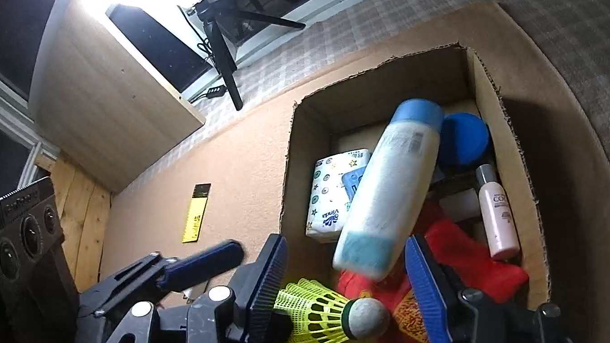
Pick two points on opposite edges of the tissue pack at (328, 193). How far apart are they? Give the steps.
Physical span ≈ 7.8 cm
Endpoints: (312, 238), (345, 152)
Span in pixels = √((345 − 312)² + (238 − 152)²) = 92 px
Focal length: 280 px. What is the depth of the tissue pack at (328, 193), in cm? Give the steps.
Depth = focal length × physical span / span in pixels = 280 × 7.8 / 92 = 23.7 cm
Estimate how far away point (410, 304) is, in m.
0.14
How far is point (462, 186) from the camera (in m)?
0.20
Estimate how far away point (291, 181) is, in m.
0.23
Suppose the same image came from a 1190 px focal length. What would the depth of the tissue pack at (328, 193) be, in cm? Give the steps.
Depth = focal length × physical span / span in pixels = 1190 × 7.8 / 92 = 100.9 cm
